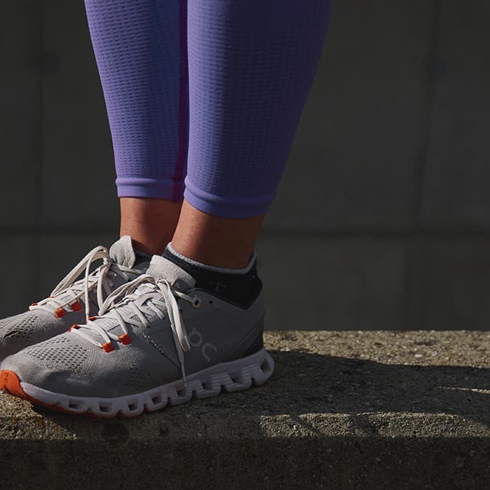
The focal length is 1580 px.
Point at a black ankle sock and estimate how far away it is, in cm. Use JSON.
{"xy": [220, 278], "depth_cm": 149.6}
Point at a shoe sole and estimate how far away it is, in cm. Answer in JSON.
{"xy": [155, 396], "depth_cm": 144.2}
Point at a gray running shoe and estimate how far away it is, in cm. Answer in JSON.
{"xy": [145, 348], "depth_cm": 143.8}
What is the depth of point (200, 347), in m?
1.477
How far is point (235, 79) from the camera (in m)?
1.415
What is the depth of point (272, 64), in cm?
141.0
